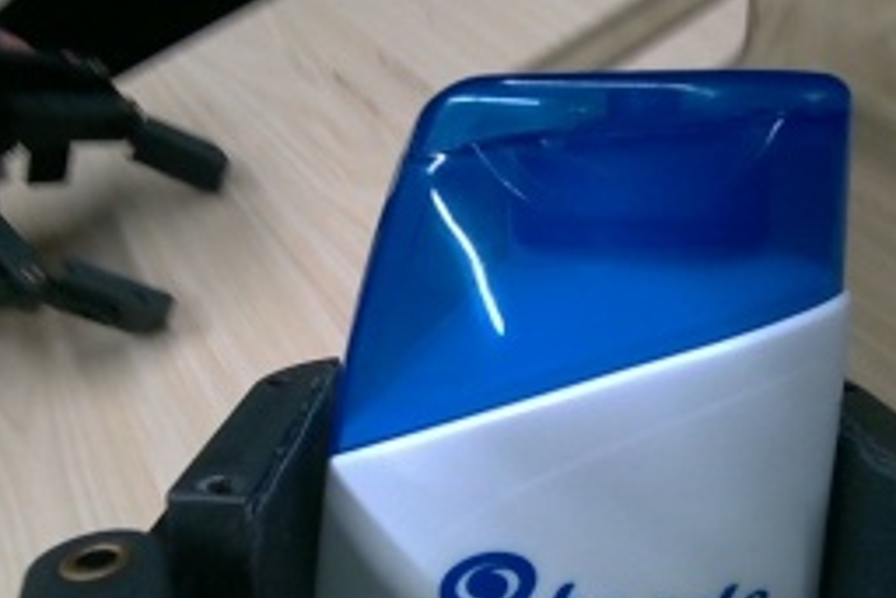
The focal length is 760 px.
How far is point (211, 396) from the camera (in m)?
0.276
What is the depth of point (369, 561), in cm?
7.9
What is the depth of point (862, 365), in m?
0.220
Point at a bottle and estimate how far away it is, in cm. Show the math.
Position in the image: (610, 445)
Endpoints: (339, 412), (835, 439)
Size in pixels = sqrt((835 - 339)**2 + (439 - 412)**2) = 497 px
Real size ~ 5.1 cm
Distance = focal length * real size / size in pixels = 760 * 5.1 / 497 = 7.8 cm
